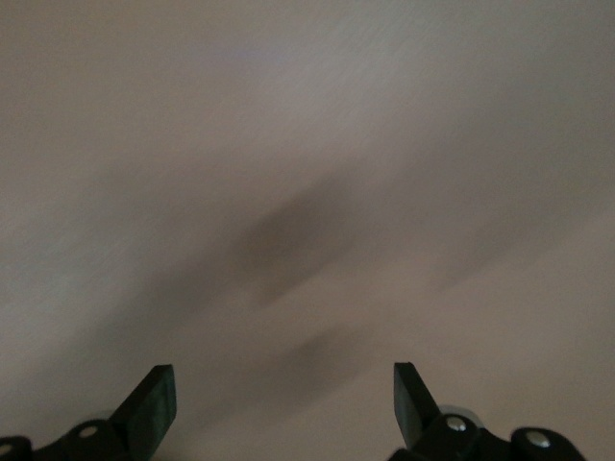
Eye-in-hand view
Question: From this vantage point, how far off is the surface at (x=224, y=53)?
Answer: 7.1 inches.

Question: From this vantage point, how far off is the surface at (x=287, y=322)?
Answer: 8.4 inches.

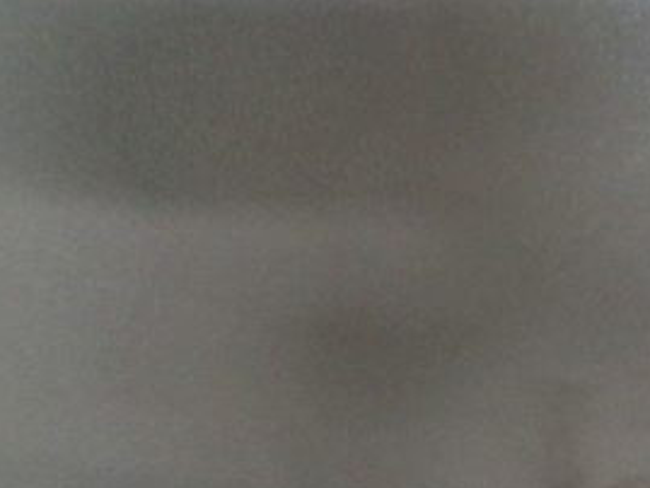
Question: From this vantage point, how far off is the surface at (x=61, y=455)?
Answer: 6.7 inches.

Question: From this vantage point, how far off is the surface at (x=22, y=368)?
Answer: 6.6 inches.

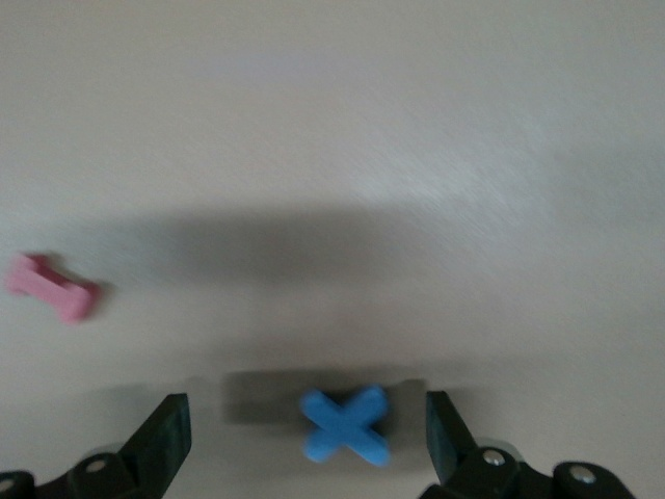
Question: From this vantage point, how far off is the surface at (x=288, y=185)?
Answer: 6.3 inches.

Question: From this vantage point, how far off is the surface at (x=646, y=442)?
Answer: 6.1 inches.

